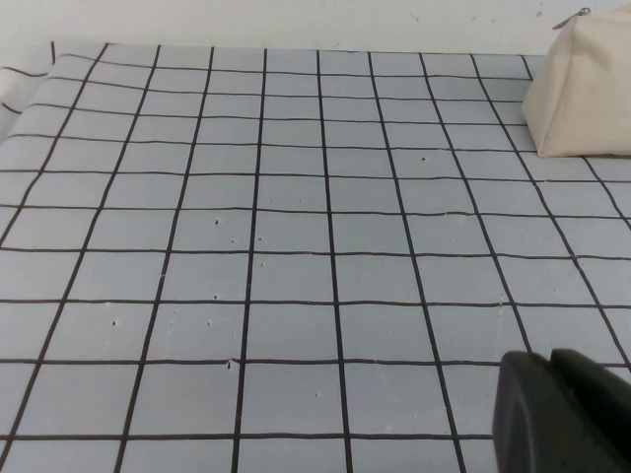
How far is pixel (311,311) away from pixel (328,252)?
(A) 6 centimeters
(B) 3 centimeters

A

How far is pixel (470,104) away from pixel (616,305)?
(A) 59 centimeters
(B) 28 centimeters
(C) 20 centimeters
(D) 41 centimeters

B

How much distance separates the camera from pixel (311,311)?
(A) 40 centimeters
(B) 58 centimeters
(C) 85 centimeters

A

